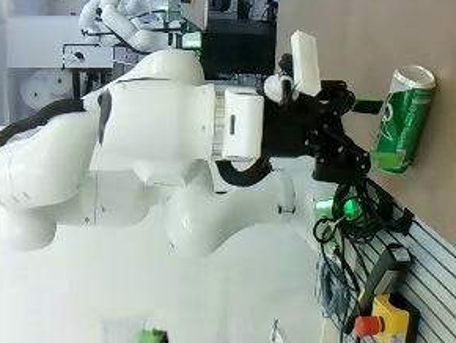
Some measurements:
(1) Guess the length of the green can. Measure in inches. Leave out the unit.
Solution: 5.6
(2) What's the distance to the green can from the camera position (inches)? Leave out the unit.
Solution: 26.0
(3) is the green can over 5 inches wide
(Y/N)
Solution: N
